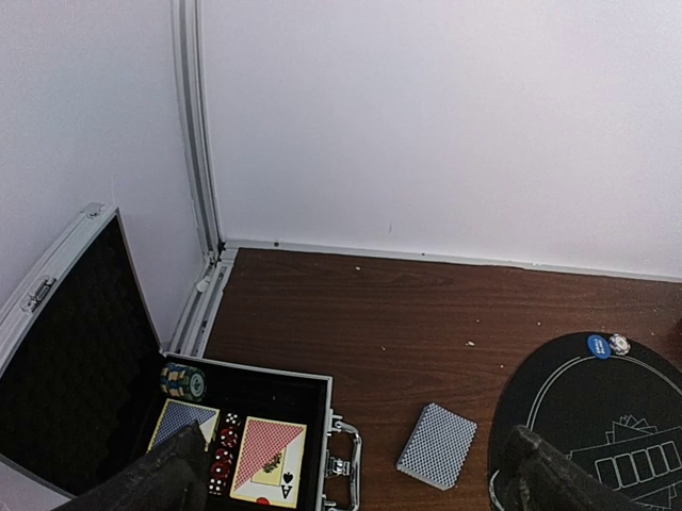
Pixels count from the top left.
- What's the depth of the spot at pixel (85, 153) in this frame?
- 26.2 cm
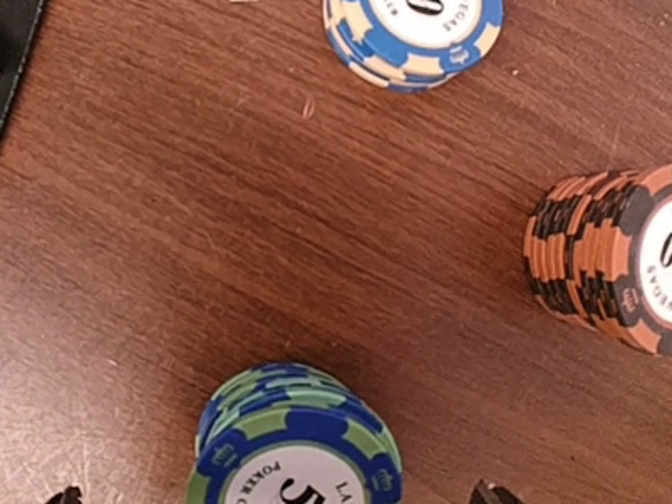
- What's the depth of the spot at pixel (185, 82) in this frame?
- 12.7 cm
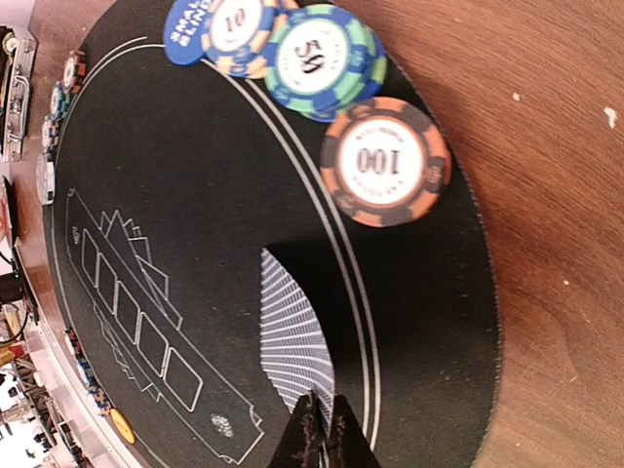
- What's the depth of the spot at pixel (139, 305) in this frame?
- 20.7 cm
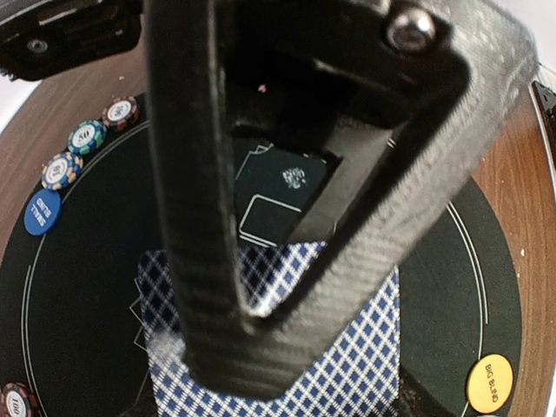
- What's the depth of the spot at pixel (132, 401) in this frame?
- 15.8 cm
